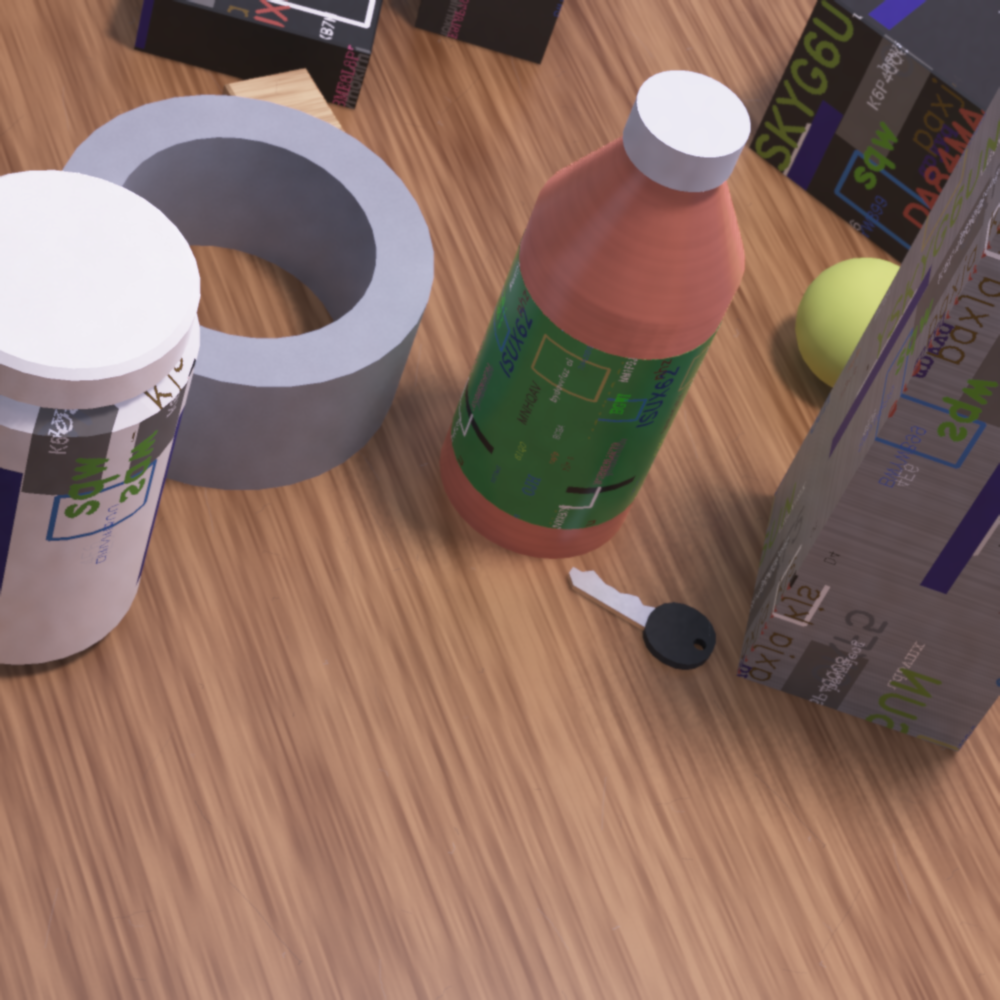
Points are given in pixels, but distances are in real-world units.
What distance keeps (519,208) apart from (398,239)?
0.317 feet

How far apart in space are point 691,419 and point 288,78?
0.16 m

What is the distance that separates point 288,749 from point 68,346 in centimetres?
14.9

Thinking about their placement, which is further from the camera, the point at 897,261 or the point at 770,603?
the point at 897,261

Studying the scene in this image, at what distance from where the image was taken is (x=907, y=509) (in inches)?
27.88

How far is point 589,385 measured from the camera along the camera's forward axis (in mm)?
725

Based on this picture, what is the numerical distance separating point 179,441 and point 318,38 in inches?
6.54

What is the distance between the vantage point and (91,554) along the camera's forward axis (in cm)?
68.3

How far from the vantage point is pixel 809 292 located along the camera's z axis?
0.84 m

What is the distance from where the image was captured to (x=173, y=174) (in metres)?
0.79

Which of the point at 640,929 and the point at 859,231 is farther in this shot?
the point at 859,231

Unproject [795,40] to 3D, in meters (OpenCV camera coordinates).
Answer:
(0.104, -0.162, 0.953)

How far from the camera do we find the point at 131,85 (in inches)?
33.80

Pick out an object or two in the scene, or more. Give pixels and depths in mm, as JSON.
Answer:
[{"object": "bottle", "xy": [601, 326], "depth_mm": 707}]

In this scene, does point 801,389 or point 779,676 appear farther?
point 801,389

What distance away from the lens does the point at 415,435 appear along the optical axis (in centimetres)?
80.2

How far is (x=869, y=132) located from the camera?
0.88 meters

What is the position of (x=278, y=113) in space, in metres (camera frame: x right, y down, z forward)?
(-0.066, -0.115, 0.800)
